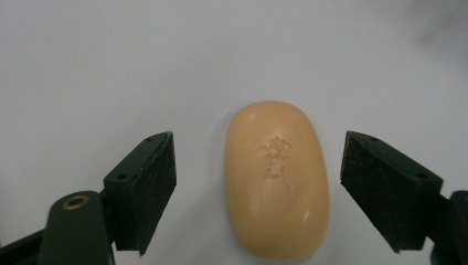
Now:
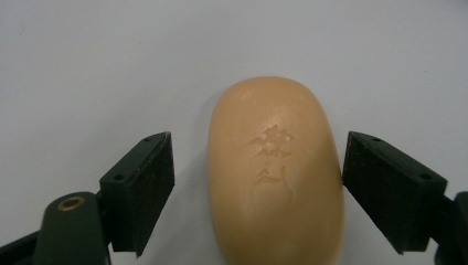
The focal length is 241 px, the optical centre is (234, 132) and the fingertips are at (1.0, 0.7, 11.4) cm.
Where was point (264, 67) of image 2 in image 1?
[267, 94]
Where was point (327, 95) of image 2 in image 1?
[317, 116]
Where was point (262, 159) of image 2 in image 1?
[267, 161]
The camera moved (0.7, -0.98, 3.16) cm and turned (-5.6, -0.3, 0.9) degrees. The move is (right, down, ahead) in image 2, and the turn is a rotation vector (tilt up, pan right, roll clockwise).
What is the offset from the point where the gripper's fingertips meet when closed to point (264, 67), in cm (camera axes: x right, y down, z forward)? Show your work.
In image 1: (267, 94)
Lens distortion: small
Without the rotation = (267, 94) rotated by (5.6, 0.3, -0.9) degrees = (268, 69)
Parallax in x = 268 - 264 = 4 px, too small to triangulate
Depth by eye ~ 14.2 cm
Right of the camera = (x - centre x) * depth / focal length = (264 - 234) * 14.2 / 241 = 1.8 cm
Down from the camera = (y - centre y) * depth / focal length = (67 - 132) * 14.2 / 241 = -3.8 cm
From the fingertips = (right, down, depth) - fingertips = (1.8, -3.8, 14.2) - (1.0, 0.7, 11.4) = (0.8, -4.5, 2.8) cm
Between the fingers? no
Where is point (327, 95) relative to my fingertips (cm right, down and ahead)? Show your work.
In image 1: (317, 116)
Lens distortion: small
Without the rotation = (317, 116) rotated by (5.6, 0.3, -0.9) degrees = (319, 91)
Parallax in x = 319 - 327 = -8 px, too small to triangulate
Depth by eye ~ 13.5 cm
Right of the camera = (x - centre x) * depth / focal length = (327 - 234) * 13.5 / 241 = 5.2 cm
Down from the camera = (y - centre y) * depth / focal length = (95 - 132) * 13.5 / 241 = -2.1 cm
From the fingertips = (right, down, depth) - fingertips = (5.2, -2.1, 13.5) - (1.0, 0.7, 11.4) = (4.2, -2.8, 2.1) cm
Between the fingers? no
